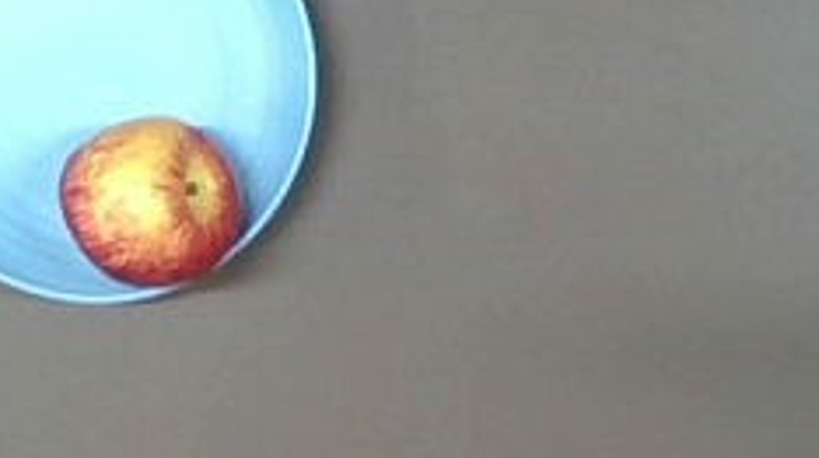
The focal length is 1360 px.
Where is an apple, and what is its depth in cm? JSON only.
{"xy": [152, 201], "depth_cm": 57.2}
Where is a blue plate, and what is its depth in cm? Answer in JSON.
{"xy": [50, 1], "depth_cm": 61.2}
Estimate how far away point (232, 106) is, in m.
0.616
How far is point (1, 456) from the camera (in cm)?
65.2
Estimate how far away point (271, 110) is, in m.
0.611
